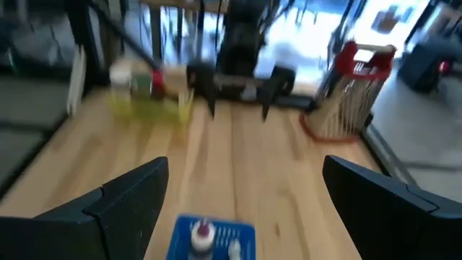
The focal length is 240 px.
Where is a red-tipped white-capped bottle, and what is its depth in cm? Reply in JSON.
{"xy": [203, 232], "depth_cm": 27.5}
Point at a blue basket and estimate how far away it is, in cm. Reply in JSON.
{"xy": [232, 230], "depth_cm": 34.3}
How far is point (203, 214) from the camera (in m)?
0.403
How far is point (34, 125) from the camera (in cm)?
50.2
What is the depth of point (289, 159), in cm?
53.3
